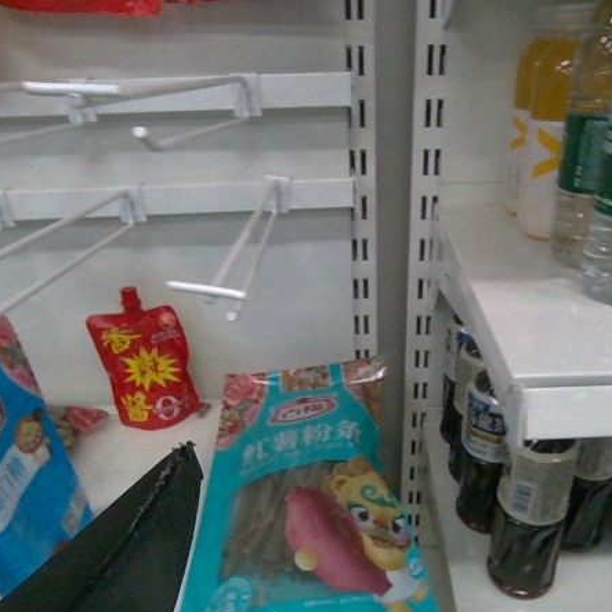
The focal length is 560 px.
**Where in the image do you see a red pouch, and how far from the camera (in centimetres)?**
(x=142, y=365), 62.0cm

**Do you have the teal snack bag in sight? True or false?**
true

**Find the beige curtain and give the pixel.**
no beige curtain visible

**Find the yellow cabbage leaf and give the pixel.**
can't see any yellow cabbage leaf

